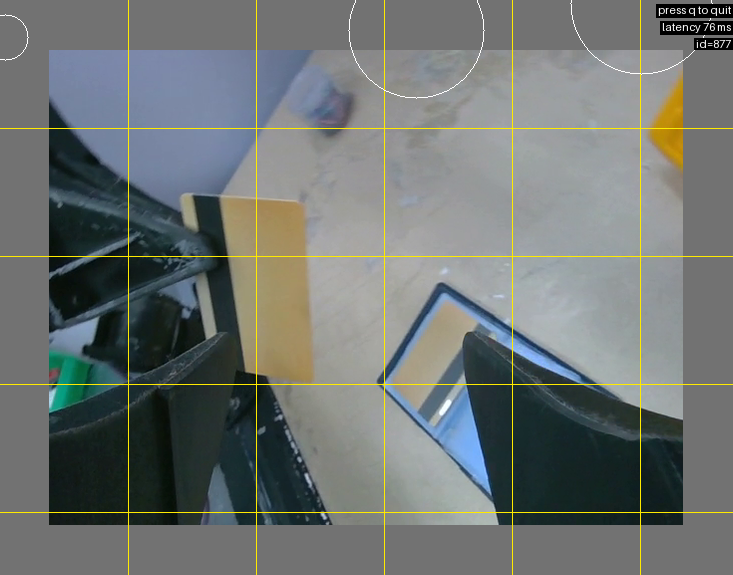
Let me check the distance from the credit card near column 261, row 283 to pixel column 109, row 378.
Taking depth into account, the credit card near column 261, row 283 and pixel column 109, row 378 are 29.1 inches apart.

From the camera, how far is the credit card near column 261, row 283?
The distance from the camera to the credit card near column 261, row 283 comes out to 7.1 inches.

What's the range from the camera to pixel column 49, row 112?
Seen from the camera, pixel column 49, row 112 lies at a depth of 7.8 inches.

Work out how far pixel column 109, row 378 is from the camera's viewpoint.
Along the camera's viewing axis, pixel column 109, row 378 is 30.1 inches out.

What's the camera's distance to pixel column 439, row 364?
The camera is separated from pixel column 439, row 364 by 13.6 inches.

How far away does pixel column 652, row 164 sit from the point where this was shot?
The picture puts pixel column 652, row 164 at a depth of 11.2 inches.

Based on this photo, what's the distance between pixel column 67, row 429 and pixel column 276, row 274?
In the real scene, pixel column 67, row 429 and pixel column 276, row 274 are separated by 4.6 inches, point to point.

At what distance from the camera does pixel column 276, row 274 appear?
The distance from the camera to pixel column 276, row 274 comes out to 7.0 inches.

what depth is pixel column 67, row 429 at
Pixel column 67, row 429 has a depth from the camera of 2.5 inches.

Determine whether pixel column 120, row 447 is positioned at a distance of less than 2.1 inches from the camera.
nope

